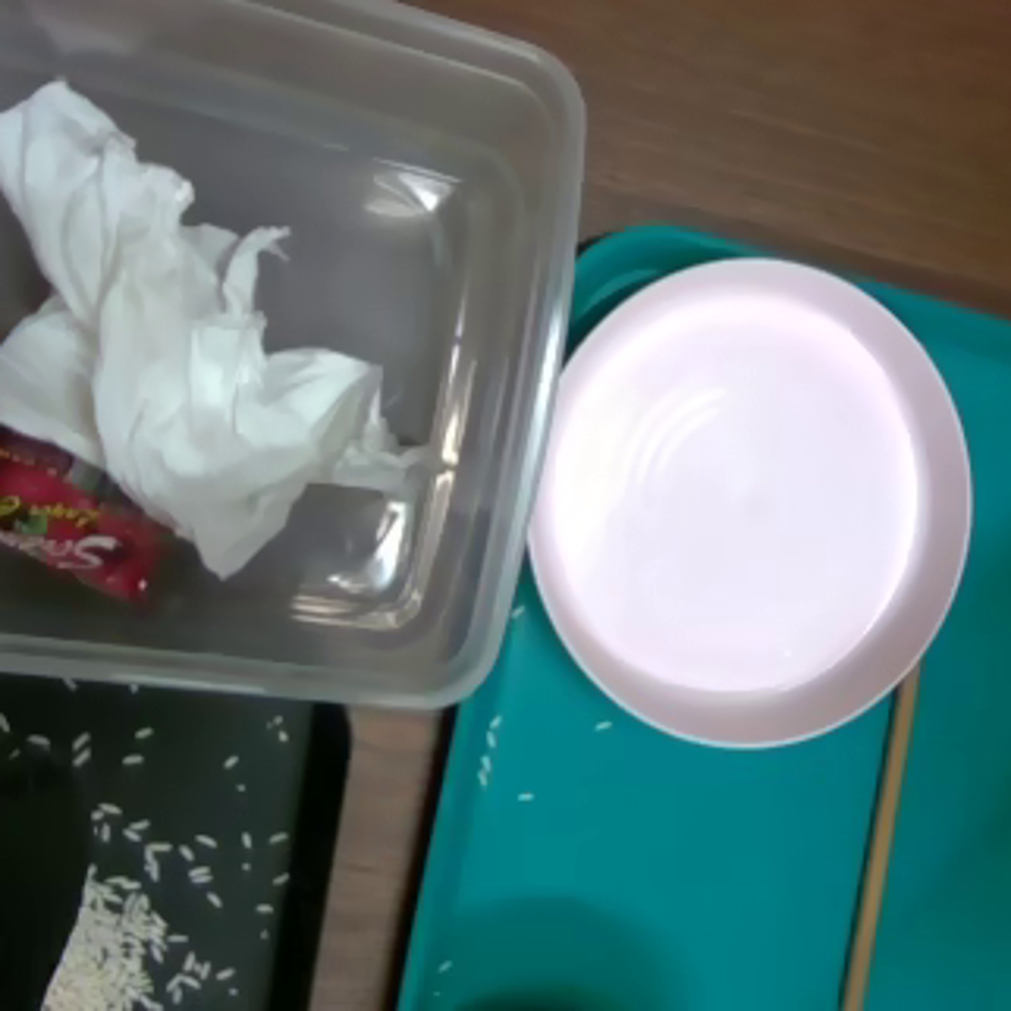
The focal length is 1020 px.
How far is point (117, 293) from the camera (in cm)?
30.3
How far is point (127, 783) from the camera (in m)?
0.35
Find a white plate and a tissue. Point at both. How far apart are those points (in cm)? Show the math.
White plate: at (751, 519), depth ≈ 40.8 cm
Tissue: at (130, 372), depth ≈ 30.0 cm
Offset in the image plane ≈ 20.8 cm
Depth offset = 40.8 - 30.0 = 10.8 cm
Total distance = sqrt(offset in the image plane^2 + depth offset^2) = sqrt(20.8^2 + 10.8^2) = 23.4 cm
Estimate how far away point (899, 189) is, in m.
0.43
